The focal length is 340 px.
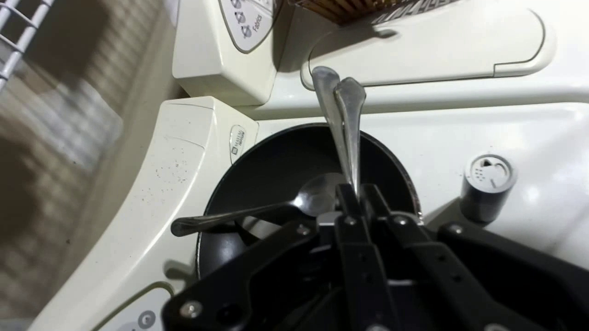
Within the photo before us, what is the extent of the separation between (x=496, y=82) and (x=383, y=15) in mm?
206

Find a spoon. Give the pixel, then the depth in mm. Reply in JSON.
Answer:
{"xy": [317, 195], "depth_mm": 310}

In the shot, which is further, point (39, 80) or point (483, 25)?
point (39, 80)

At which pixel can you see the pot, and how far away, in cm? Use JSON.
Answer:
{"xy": [276, 154], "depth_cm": 33.5}

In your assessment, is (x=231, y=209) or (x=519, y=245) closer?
(x=519, y=245)

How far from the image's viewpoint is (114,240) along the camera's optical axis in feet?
1.337

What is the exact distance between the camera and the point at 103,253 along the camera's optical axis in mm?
395

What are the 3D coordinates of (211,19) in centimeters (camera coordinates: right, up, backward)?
(-12.4, 21.7, -49.6)

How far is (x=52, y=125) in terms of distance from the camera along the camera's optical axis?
59.0 centimetres

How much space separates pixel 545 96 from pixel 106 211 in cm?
72.9

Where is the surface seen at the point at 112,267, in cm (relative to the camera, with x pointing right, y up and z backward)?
(-20.6, -11.3, -37.8)

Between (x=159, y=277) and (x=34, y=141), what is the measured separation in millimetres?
370

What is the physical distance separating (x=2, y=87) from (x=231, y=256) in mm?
464

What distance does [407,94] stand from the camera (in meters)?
0.457

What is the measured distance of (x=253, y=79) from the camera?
52.6 cm

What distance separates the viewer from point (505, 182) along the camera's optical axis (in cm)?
28.5

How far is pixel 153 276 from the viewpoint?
0.386 meters

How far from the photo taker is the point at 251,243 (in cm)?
34.0

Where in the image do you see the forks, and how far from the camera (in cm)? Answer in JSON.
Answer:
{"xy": [344, 121], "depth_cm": 18.6}
